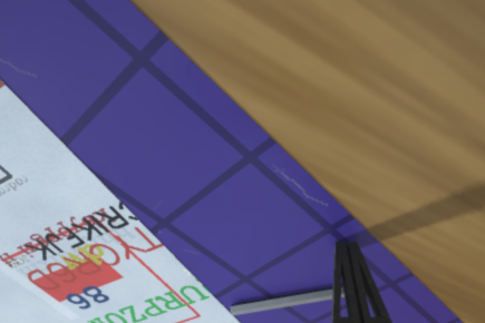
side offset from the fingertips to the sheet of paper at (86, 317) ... Left: 9.5 cm.
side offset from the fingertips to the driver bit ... Left: 1.9 cm.
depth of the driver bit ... 15.2 cm.
